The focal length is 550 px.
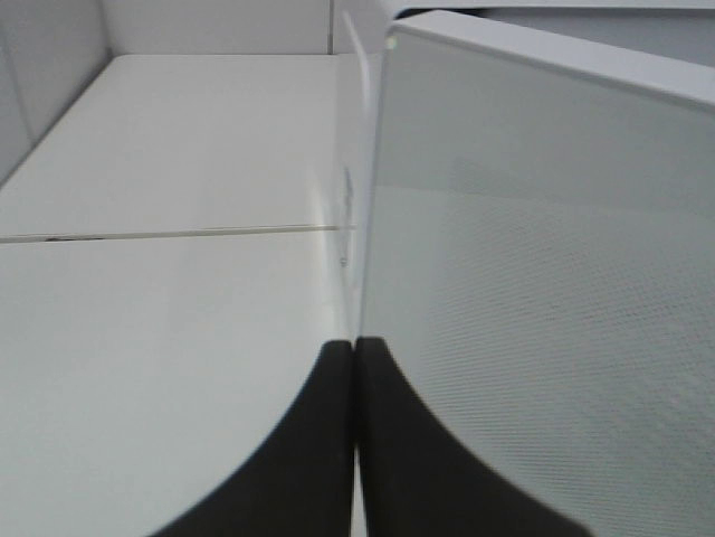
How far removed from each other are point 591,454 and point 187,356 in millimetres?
295

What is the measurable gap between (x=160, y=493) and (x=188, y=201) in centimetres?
34.8

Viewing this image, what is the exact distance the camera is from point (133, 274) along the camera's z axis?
0.50 metres

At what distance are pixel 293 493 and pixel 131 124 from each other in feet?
2.60

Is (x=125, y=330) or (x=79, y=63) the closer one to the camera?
(x=125, y=330)

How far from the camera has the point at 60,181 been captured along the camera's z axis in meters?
0.64

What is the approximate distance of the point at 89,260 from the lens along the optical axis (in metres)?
0.52

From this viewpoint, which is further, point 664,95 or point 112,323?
point 112,323

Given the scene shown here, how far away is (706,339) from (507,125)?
3.81 inches

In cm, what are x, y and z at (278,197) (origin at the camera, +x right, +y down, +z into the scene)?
(-8.6, -5.3, 62.2)

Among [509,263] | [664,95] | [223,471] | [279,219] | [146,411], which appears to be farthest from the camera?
[279,219]

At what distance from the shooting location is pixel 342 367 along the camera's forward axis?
102 mm

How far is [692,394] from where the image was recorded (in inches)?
7.55

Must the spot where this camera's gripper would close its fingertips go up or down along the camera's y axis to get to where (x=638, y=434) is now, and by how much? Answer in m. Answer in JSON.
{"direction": "down", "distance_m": 0.041}

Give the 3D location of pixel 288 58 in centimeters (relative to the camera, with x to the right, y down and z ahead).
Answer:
(-12.6, -35.0, 104.7)

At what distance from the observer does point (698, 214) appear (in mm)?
168

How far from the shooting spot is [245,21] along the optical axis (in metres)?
0.99

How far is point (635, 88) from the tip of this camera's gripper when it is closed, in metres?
0.12

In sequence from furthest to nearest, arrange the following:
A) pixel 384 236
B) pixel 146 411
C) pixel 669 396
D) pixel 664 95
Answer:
1. pixel 146 411
2. pixel 384 236
3. pixel 669 396
4. pixel 664 95

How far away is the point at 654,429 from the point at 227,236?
0.43 metres

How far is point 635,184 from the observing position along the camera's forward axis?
178 mm

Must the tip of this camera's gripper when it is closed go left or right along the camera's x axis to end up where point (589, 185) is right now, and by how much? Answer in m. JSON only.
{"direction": "right", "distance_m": 0.080}

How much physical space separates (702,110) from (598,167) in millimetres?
36

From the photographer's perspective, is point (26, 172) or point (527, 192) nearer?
point (527, 192)

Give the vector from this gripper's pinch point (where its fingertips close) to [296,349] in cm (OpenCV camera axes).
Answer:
(-4.6, 5.0, 30.9)

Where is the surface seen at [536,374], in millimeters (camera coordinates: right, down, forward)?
(78, 56, 239)

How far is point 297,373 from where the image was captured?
1.344 feet
